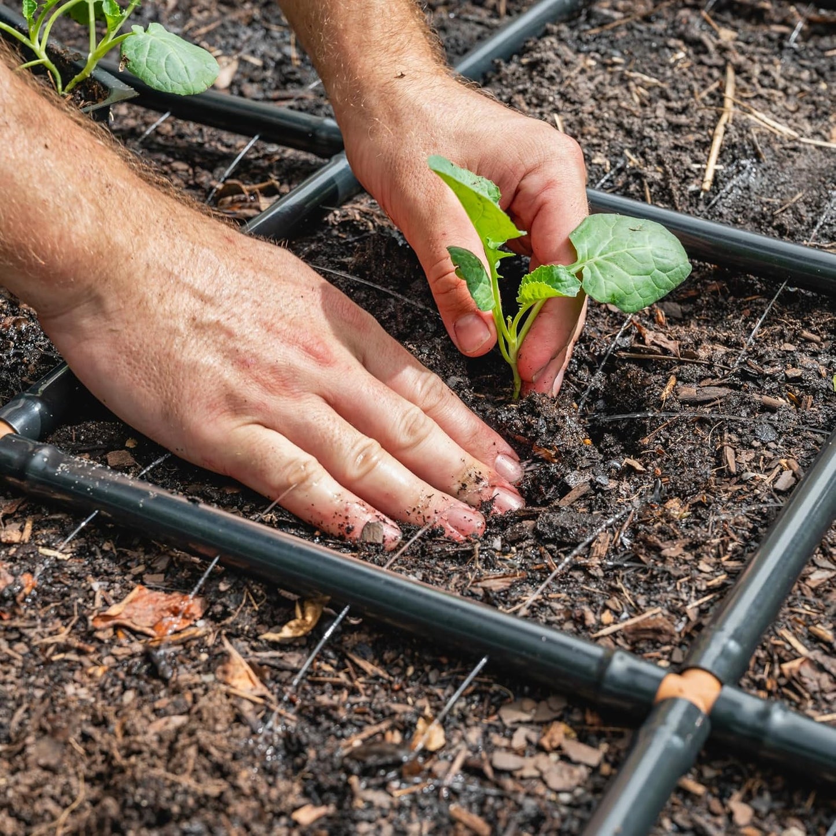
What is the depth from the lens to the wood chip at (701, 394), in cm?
114.8
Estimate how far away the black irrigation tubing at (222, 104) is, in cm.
132.5
